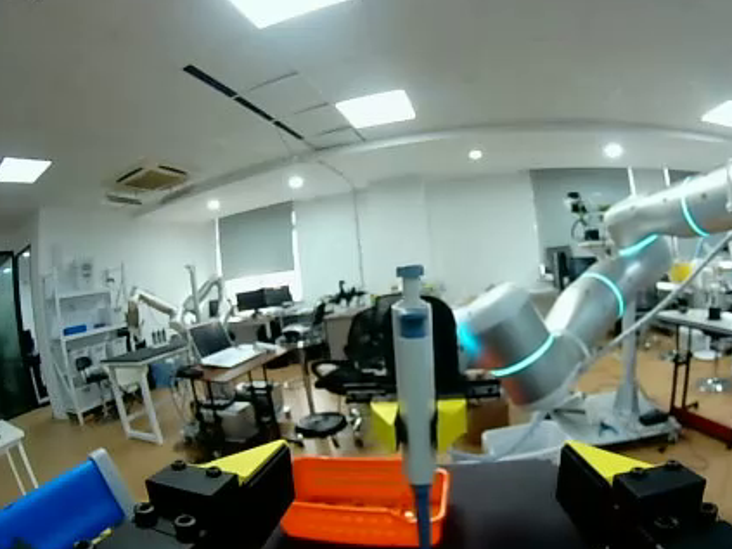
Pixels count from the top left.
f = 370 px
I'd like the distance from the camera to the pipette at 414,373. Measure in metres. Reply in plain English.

The range from the camera to the pipette at 414,373 is 0.20 meters.

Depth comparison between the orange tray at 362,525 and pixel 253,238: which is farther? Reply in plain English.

Given the orange tray at 362,525 and pixel 253,238, the farther one from the lens is pixel 253,238.

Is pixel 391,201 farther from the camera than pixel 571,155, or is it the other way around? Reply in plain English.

Seen from the camera, of pixel 391,201 and pixel 571,155 the further one is pixel 391,201.

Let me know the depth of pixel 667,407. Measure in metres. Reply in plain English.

The picture puts pixel 667,407 at a depth of 1.91 meters.

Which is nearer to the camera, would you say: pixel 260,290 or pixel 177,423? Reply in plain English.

Comparing pixel 260,290 and pixel 177,423, the smaller distance from the camera belongs to pixel 177,423.

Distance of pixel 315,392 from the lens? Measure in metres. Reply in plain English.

The camera sees pixel 315,392 at a depth of 3.51 meters.

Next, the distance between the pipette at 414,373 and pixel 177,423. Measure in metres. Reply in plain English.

The pipette at 414,373 and pixel 177,423 are 3.70 meters apart.

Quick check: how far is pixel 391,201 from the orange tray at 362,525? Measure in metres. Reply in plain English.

A straight line from pixel 391,201 to the orange tray at 362,525 would be 5.13 meters long.

